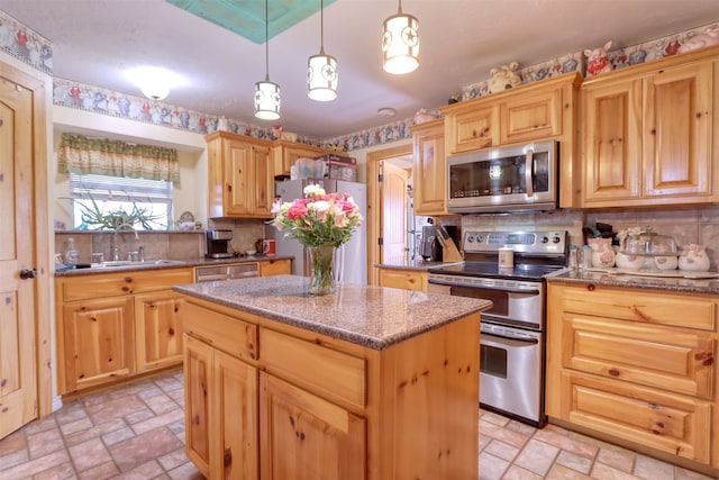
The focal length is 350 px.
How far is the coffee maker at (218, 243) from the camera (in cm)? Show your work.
Edge pixels: (218, 229), (218, 258)
Real size: about 29.6 cm
Apparent size = 258 - 229 = 29 px
Depth = focal length * real size / apparent size = 350 * 29.6 / 29 = 357.2 cm
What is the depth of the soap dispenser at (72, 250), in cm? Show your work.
Edge pixels: (71, 237), (71, 265)
Real size: about 22.9 cm
Apparent size = 265 - 237 = 28 px
Depth = focal length * real size / apparent size = 350 * 22.9 / 28 = 286.2 cm
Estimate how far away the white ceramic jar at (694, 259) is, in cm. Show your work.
Edge pixels: (677, 261), (710, 261)
Real size: about 18.6 cm
Apparent size = 710 - 677 = 33 px
Depth = focal length * real size / apparent size = 350 * 18.6 / 33 = 197.3 cm
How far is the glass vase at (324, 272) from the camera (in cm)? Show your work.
Edge pixels: (322, 245), (321, 295)
Real size: about 21.0 cm
Apparent size = sqrt((322 - 321)^2 + (295 - 245)^2) = 50 px
Depth = focal length * real size / apparent size = 350 * 21.0 / 50 = 147.0 cm
